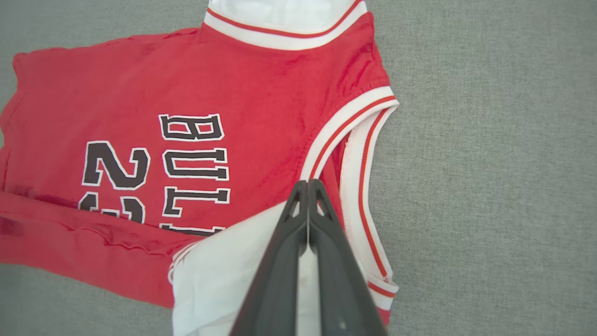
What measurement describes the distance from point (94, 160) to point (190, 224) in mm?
117

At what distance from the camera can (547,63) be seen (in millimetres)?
186

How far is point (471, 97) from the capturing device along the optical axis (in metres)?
0.19

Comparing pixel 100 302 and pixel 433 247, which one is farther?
pixel 100 302

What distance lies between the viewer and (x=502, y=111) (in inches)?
7.13

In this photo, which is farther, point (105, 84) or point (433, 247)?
point (105, 84)

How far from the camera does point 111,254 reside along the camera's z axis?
0.575ft

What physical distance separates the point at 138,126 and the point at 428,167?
0.25 m

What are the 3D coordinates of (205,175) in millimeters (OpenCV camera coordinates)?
(-75, 7, 189)

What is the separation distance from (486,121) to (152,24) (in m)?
0.34

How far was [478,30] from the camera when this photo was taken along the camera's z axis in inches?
7.80

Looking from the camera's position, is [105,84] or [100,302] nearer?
[100,302]

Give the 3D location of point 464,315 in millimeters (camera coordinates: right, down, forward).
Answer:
(120, 106, 159)

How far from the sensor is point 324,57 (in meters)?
0.19

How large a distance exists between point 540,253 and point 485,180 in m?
0.07

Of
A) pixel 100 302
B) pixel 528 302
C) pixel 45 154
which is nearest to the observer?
pixel 528 302

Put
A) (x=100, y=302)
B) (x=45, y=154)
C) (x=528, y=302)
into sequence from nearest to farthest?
1. (x=528, y=302)
2. (x=100, y=302)
3. (x=45, y=154)

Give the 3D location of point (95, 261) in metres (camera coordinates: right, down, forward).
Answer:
(-0.162, 0.076, 0.179)

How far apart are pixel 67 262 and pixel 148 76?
179 millimetres

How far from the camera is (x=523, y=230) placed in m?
0.16

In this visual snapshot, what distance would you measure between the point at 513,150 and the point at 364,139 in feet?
0.39

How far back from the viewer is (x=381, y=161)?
0.18 meters

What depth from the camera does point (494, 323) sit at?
156mm
